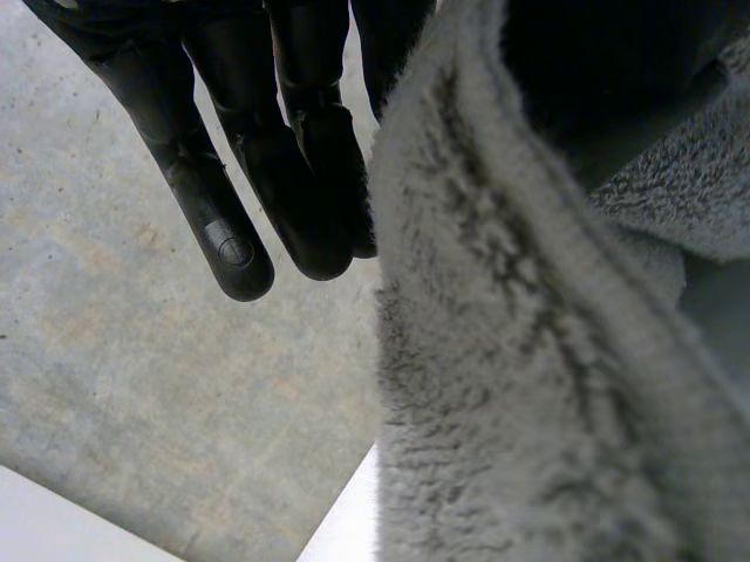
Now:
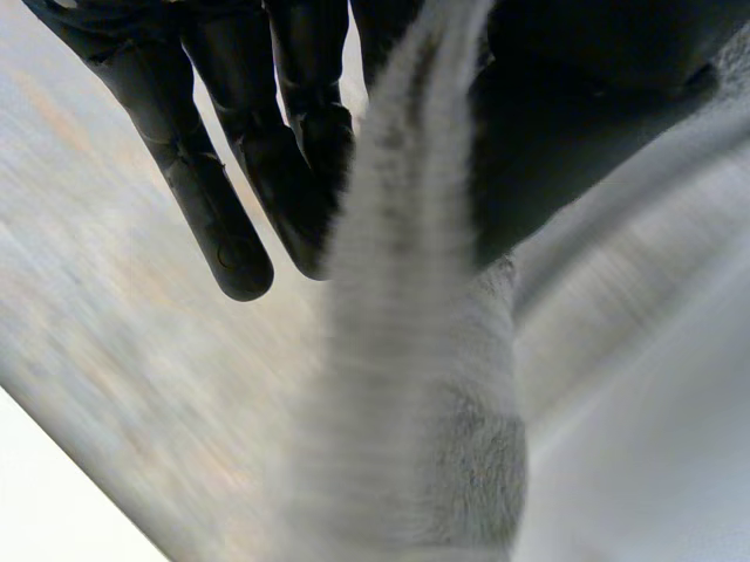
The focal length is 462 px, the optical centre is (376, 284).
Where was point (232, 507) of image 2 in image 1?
[175, 475]
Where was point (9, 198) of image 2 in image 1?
out of view
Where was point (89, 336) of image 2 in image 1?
[8, 371]
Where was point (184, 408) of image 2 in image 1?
[112, 408]
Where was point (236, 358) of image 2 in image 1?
[146, 357]
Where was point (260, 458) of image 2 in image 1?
[188, 431]
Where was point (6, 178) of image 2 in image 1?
out of view
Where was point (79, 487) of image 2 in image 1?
[34, 496]
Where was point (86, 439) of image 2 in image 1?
[29, 458]
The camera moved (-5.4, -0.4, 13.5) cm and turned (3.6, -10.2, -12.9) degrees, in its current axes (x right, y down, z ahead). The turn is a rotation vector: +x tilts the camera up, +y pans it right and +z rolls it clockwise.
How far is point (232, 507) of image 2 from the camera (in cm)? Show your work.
Match in image 1: (175, 475)
Lens distortion: small
With the camera's turn undone = (175, 475) rotated by (-3.6, 10.2, 12.9) degrees = (224, 456)
Shift in y = 456 − 507 = -51 px
Pixels from centre = 456 − 284 = 172 px
Depth = (focal length × move down − pixels from centre × move ahead) / shift = (462 × (-0.4) − 172 × 13.5) / (-51) = (-184.8 − 2322) / (-51) = -2506.8 / (-51) = 49.2 cm
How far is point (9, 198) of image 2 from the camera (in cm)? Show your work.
Match in image 1: out of view, so can't triangulate
Depth by eye ≈ 47.9 cm
